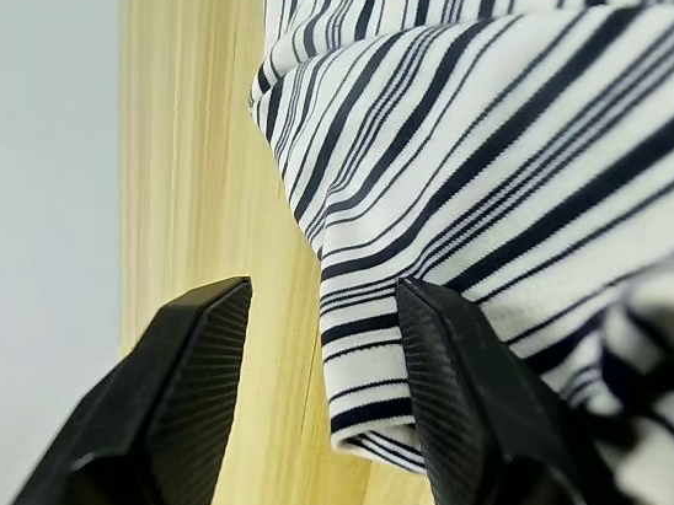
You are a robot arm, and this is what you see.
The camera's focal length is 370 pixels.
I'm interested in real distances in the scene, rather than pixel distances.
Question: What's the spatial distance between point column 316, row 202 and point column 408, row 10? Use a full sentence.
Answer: Point column 316, row 202 and point column 408, row 10 are 5.9cm apart.

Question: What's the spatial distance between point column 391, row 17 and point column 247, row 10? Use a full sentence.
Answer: Point column 391, row 17 and point column 247, row 10 are 10.9cm apart.

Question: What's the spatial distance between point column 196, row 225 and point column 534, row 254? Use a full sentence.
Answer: Point column 196, row 225 and point column 534, row 254 are 24.0cm apart.

